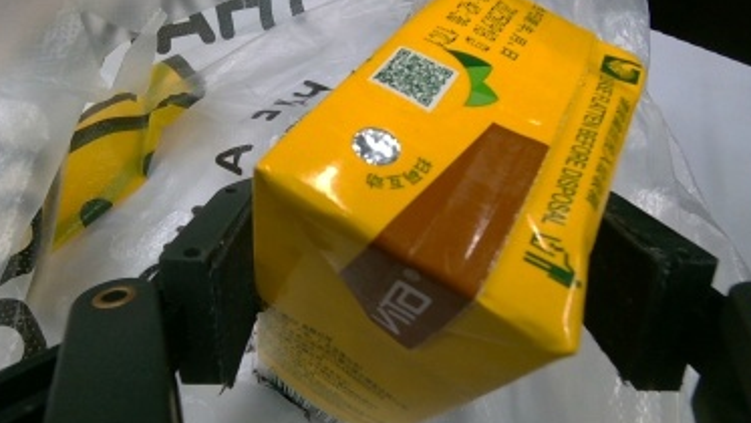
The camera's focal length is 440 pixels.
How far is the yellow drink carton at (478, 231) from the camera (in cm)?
4.5
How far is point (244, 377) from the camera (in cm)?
13.3
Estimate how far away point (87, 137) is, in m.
0.152
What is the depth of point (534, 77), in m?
0.066
